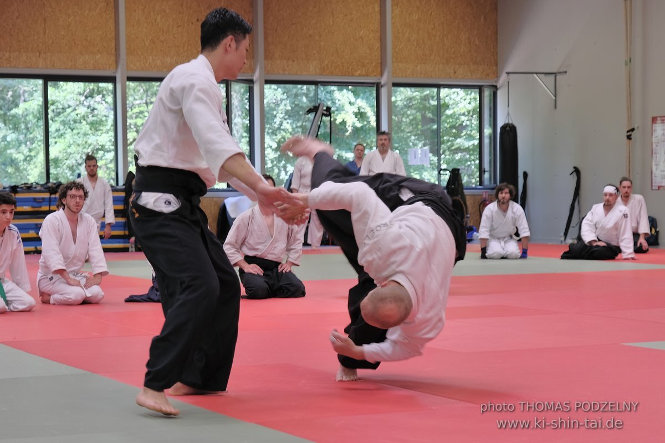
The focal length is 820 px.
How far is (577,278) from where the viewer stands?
844 cm

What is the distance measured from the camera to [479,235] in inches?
452

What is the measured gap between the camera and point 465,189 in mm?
17094

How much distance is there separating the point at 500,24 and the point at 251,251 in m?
11.8

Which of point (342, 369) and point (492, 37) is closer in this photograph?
point (342, 369)

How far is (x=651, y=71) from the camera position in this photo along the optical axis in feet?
45.1

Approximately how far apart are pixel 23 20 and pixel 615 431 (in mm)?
14066

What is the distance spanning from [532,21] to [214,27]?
14553 mm

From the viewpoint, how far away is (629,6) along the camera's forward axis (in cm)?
1401

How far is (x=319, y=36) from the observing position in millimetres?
16156

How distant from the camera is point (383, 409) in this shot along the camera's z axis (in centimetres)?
295

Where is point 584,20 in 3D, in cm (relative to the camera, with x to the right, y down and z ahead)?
(468, -372, 1520)

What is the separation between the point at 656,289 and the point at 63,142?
11104 millimetres

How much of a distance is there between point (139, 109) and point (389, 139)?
4797 mm

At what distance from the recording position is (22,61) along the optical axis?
47.4 feet

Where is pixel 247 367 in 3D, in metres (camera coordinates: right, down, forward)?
(-0.40, 0.69, 3.84)

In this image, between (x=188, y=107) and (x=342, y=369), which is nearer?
(x=188, y=107)

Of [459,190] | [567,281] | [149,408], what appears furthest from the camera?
[459,190]

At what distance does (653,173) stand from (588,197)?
1.66m

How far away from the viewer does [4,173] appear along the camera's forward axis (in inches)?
579

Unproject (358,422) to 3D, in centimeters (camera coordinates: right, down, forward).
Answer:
(9, 67, 274)

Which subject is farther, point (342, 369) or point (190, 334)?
point (342, 369)

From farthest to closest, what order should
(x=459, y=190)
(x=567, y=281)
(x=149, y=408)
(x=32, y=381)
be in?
(x=459, y=190) → (x=567, y=281) → (x=32, y=381) → (x=149, y=408)
